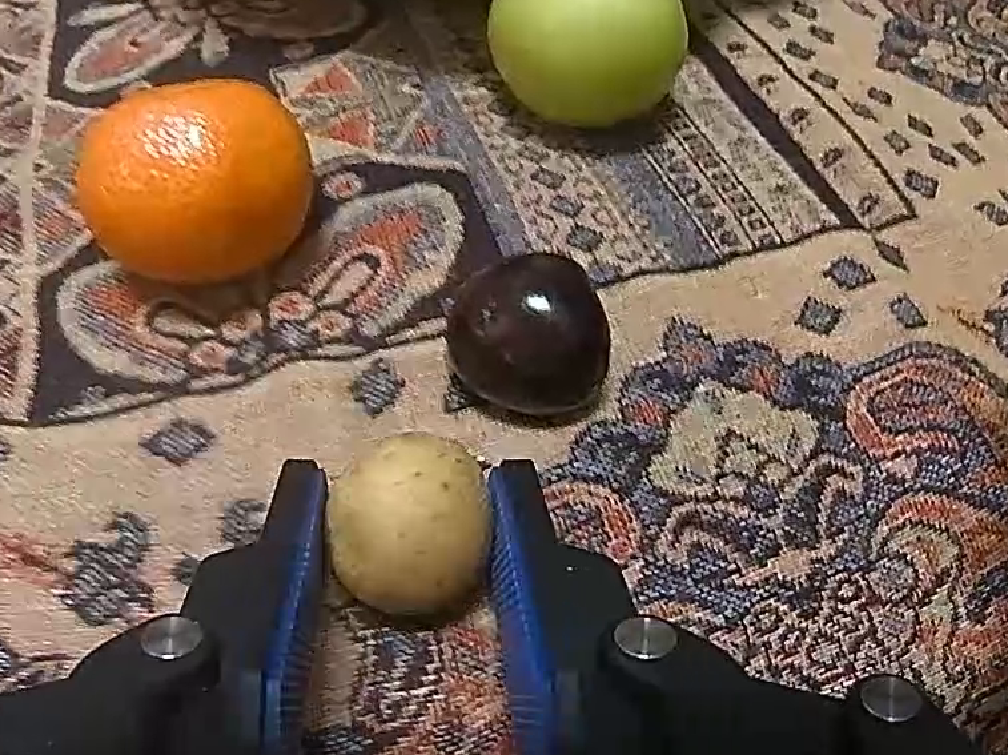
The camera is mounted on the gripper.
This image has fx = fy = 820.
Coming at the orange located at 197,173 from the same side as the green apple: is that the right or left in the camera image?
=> right
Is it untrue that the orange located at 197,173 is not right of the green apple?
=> no
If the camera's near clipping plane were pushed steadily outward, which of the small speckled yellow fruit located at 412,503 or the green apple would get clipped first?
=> the small speckled yellow fruit
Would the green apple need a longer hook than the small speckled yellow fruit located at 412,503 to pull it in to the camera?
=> yes
